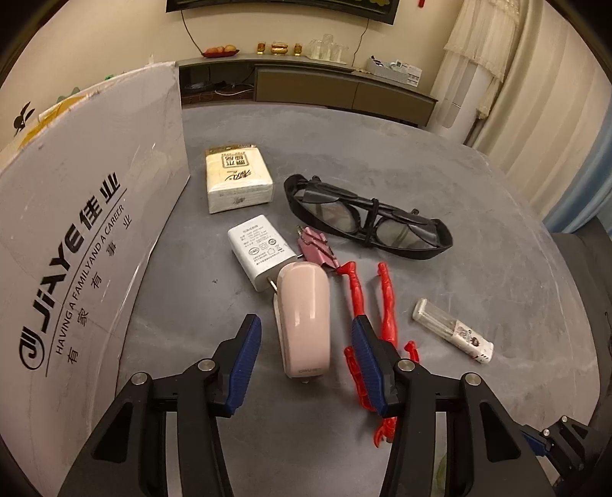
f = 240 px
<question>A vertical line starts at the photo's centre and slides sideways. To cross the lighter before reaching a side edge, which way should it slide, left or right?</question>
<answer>right</answer>
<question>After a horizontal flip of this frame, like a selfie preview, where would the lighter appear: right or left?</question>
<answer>left</answer>
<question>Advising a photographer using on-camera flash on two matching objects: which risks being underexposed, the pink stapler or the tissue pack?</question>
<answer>the tissue pack</answer>
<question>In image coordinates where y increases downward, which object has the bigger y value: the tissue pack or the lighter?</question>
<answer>the lighter</answer>
